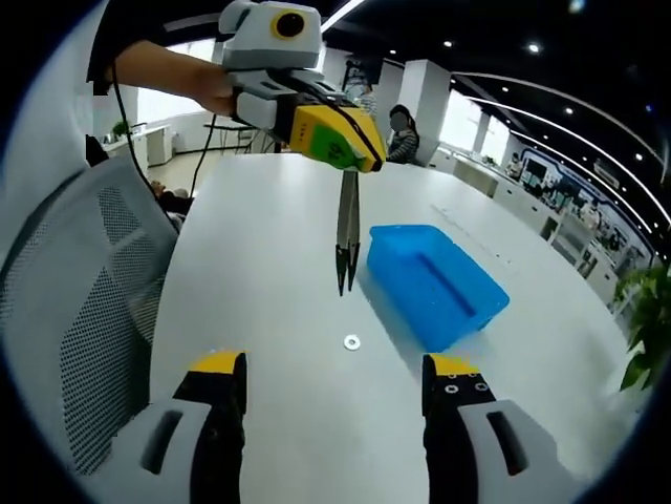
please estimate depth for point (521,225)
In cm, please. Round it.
About 67 centimetres
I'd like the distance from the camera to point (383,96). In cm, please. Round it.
About 372 centimetres
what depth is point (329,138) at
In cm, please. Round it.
About 10 centimetres
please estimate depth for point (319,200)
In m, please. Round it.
About 0.44 metres
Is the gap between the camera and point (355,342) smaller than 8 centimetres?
No
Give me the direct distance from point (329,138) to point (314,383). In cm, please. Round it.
About 17 centimetres
